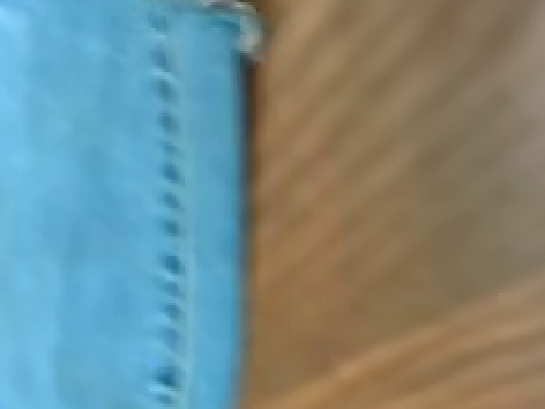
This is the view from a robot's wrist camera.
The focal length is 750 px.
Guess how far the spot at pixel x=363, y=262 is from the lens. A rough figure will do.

21 cm

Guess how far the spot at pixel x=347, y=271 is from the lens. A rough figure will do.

21 cm

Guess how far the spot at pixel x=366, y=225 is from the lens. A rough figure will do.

20 cm

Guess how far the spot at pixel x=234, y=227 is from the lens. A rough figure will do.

22 cm

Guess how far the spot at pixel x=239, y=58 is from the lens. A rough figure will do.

20 cm

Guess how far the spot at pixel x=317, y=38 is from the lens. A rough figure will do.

19 cm

